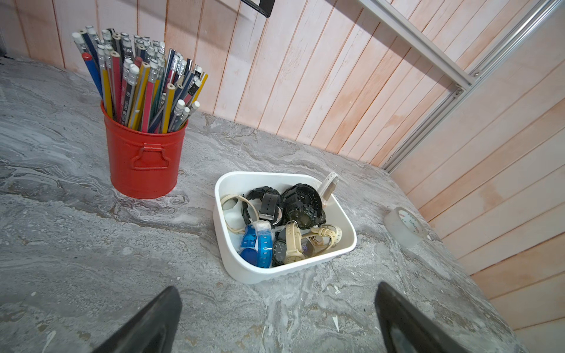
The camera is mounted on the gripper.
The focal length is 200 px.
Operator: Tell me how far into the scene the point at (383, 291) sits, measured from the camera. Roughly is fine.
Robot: 9 centimeters.
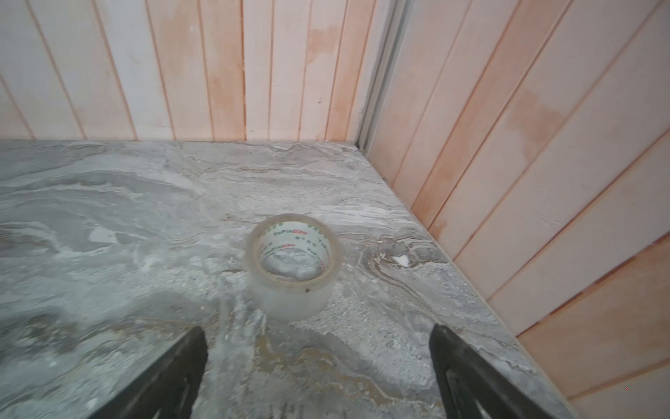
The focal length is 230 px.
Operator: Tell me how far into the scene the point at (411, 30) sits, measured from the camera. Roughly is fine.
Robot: 41 centimeters.
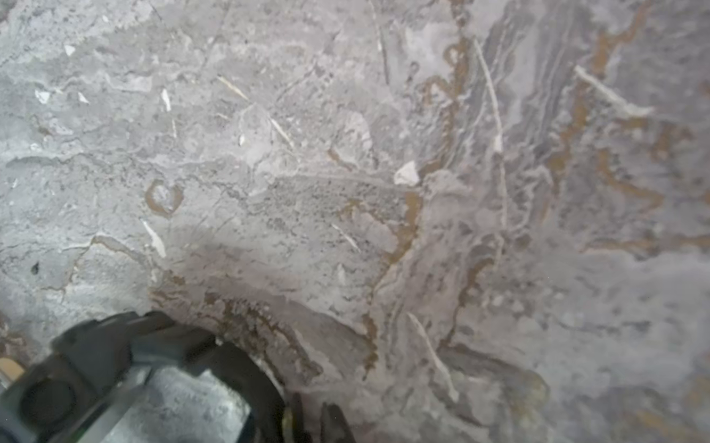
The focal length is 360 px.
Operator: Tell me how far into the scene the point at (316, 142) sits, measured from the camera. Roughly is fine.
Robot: 10 centimeters.
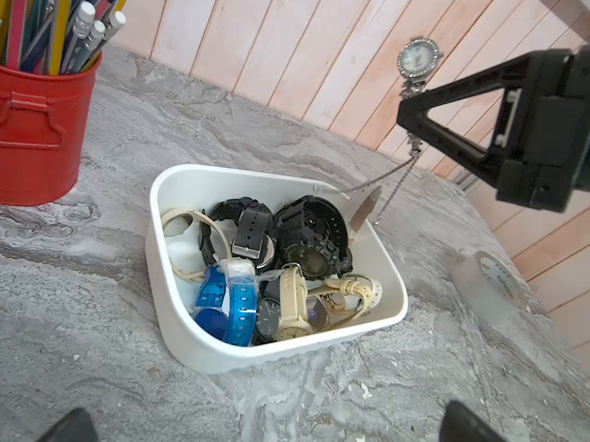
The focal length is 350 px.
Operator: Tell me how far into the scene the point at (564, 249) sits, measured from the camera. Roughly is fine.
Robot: 72 centimeters.
